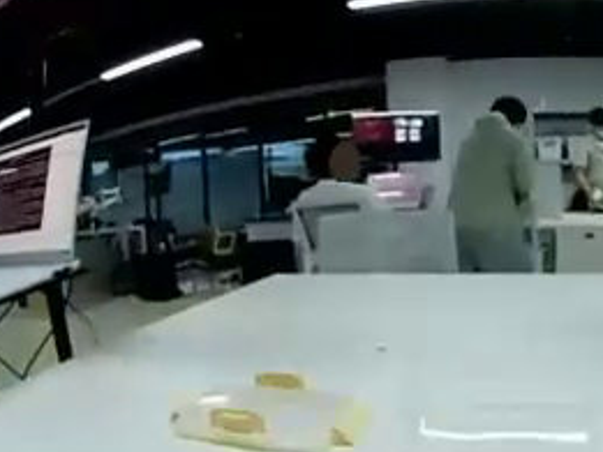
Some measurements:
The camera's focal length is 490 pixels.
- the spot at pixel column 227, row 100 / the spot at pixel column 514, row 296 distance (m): 5.3
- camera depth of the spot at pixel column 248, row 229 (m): 5.4
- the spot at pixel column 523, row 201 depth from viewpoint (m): 2.7
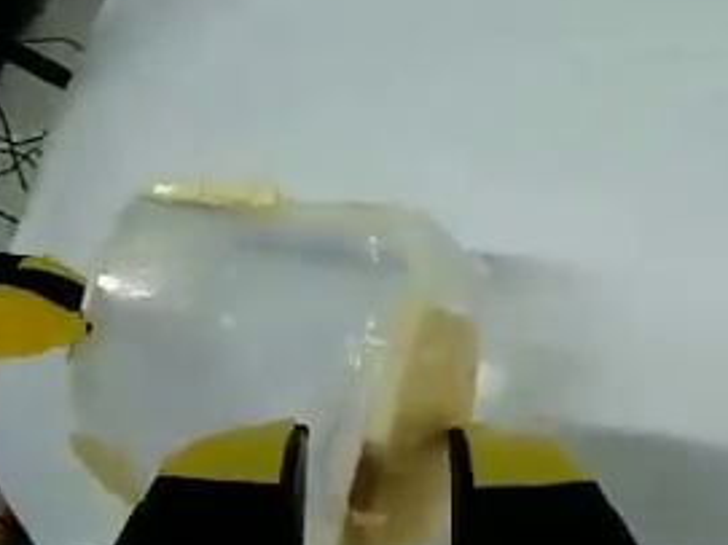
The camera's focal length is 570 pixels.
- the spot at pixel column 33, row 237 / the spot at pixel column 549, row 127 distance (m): 0.6
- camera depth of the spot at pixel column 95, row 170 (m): 0.5
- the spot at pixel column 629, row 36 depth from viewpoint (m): 0.2
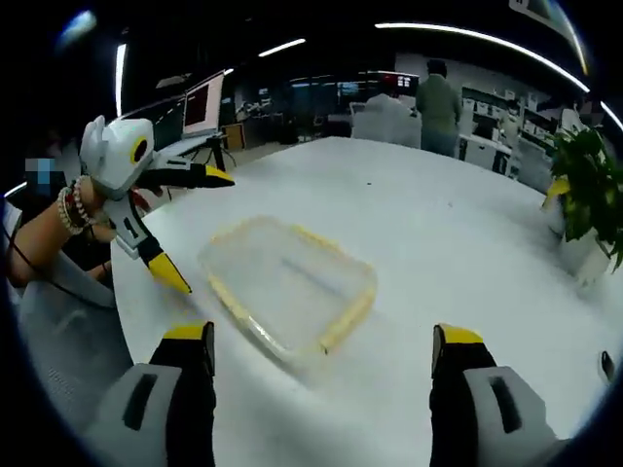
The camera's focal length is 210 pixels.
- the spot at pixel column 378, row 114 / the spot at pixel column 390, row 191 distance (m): 1.1
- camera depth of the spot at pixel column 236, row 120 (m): 5.0
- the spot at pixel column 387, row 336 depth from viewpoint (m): 0.2
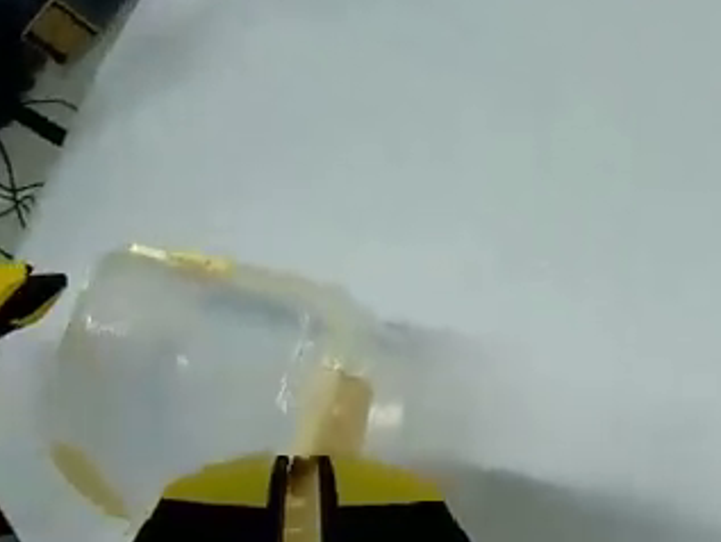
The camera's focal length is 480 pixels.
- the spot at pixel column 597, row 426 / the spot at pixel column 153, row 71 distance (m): 0.6
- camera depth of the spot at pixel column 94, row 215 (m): 0.4
